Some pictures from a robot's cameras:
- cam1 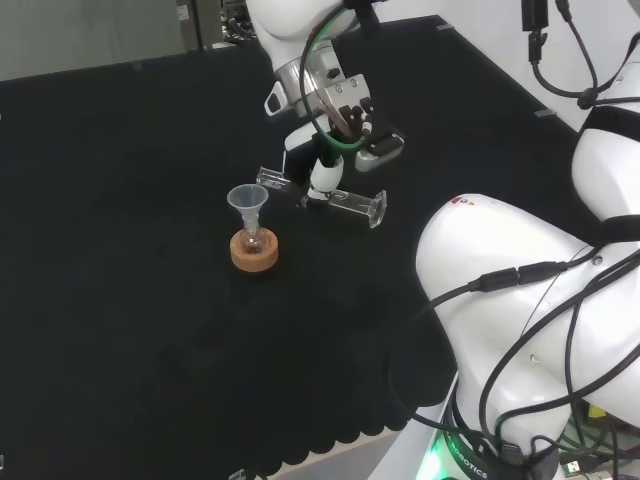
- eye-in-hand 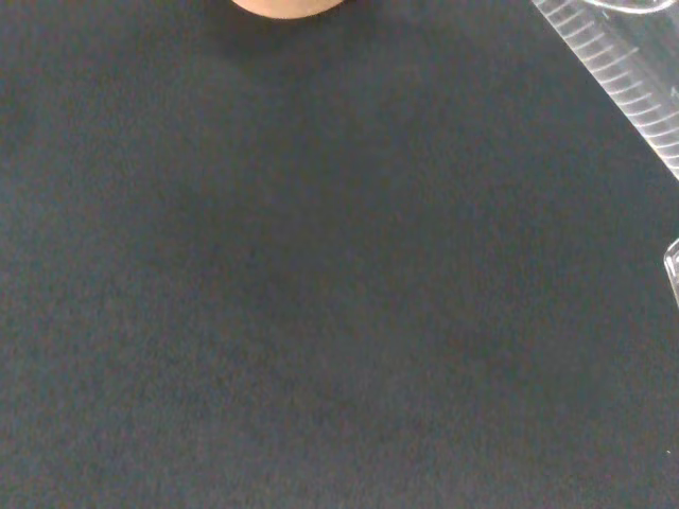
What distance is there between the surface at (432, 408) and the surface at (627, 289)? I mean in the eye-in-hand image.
Roughly 8.6cm.

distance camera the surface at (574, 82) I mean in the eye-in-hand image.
Roughly 25.6cm.

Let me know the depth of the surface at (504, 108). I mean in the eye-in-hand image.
Roughly 25.8cm.

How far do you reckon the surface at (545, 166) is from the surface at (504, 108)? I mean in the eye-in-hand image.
Roughly 2.8cm.

